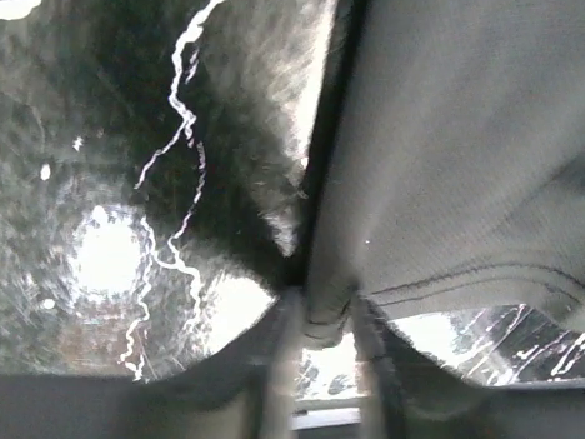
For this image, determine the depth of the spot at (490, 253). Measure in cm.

17.3

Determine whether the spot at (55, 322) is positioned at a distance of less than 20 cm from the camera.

Yep

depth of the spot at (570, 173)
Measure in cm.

16.4

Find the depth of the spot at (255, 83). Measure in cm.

10.3

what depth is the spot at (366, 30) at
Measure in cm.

10.2

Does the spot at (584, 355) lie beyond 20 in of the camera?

Nope

